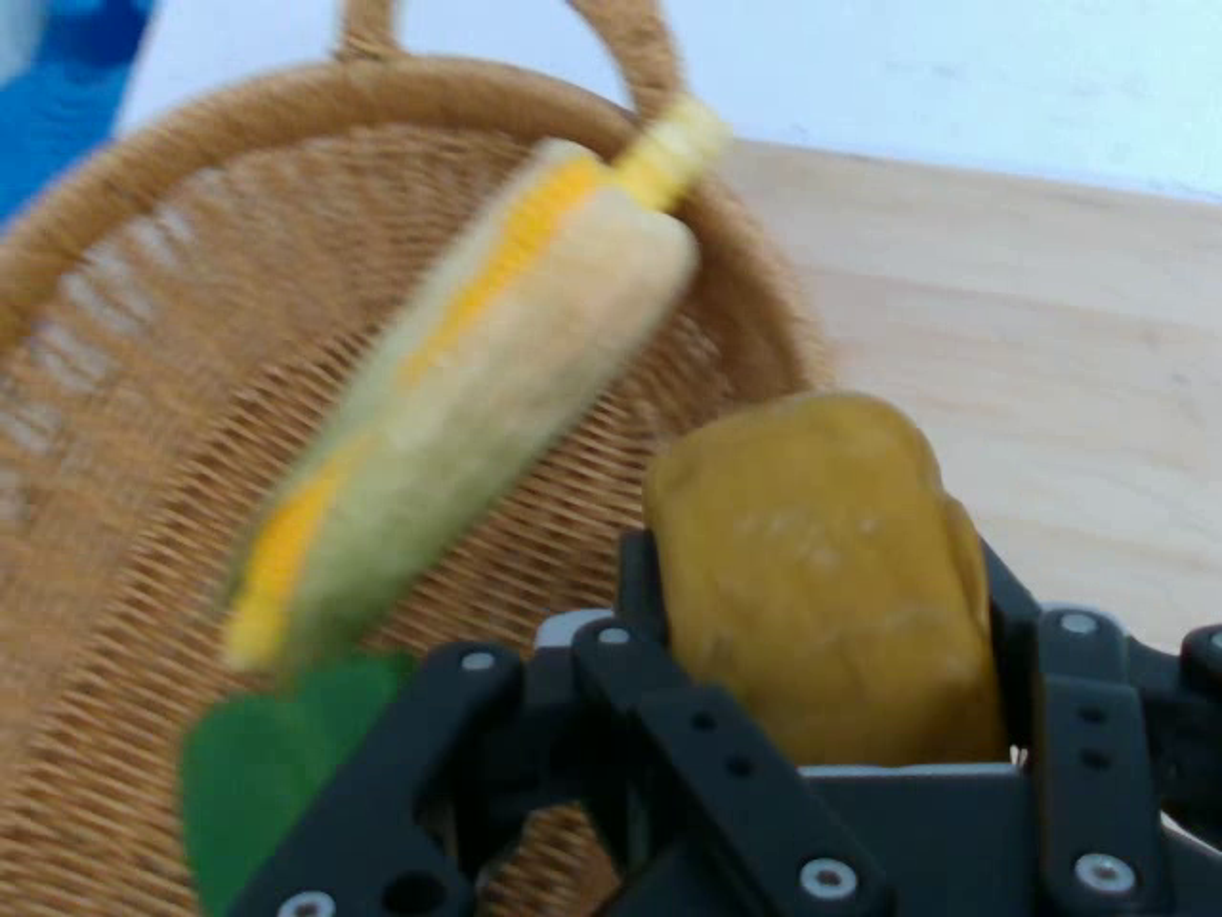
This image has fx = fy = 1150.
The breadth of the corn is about 0.05 metres.
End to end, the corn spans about 0.20 metres.
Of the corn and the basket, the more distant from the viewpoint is the basket.
